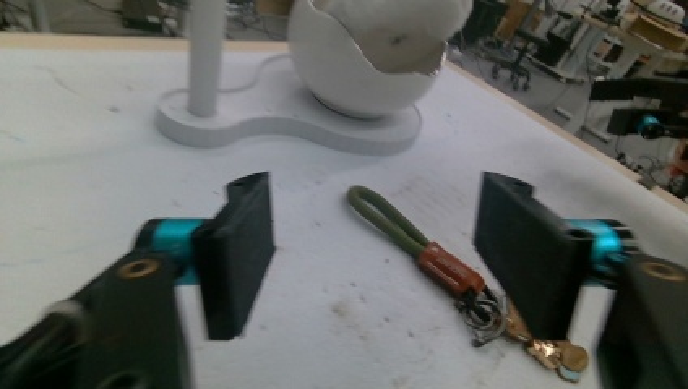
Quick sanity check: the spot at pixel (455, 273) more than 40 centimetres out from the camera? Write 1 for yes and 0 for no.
0
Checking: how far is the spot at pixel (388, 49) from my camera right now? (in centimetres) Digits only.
29.3
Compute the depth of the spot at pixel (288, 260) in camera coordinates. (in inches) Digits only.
7.6
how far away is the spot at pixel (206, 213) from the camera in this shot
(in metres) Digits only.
0.200
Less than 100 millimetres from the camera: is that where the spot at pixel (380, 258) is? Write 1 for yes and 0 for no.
0
